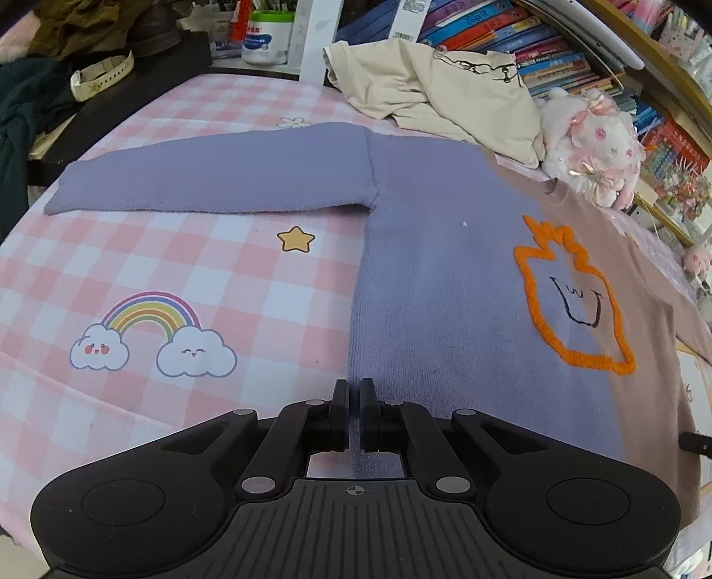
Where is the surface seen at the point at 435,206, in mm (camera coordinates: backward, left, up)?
(-270, -67, 86)

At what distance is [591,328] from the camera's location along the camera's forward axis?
0.236 metres

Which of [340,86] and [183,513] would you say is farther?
[340,86]

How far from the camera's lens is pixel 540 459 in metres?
0.062

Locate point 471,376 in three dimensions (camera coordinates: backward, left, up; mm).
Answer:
(-177, -65, -39)

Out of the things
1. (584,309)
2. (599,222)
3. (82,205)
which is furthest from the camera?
(599,222)

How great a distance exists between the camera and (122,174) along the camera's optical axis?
0.226 m

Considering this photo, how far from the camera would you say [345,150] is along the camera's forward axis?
0.288 meters

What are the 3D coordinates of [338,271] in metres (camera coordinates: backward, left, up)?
(-0.215, 0.012, 0.023)

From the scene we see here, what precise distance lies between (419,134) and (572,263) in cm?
24.2

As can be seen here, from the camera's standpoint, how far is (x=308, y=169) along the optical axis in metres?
0.262

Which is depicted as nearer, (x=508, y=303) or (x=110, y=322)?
(x=110, y=322)

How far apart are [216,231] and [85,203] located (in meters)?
0.136

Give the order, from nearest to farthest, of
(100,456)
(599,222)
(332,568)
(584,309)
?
(332,568)
(100,456)
(584,309)
(599,222)

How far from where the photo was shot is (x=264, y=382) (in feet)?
0.536

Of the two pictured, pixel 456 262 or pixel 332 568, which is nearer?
pixel 332 568

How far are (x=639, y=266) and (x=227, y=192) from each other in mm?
515

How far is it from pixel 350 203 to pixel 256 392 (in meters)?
0.159

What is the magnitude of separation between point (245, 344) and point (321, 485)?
0.125 m

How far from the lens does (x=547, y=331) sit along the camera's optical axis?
21.8 centimetres

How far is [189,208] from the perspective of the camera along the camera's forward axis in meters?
0.218

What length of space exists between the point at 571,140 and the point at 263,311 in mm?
485

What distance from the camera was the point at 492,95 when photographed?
0.387 m
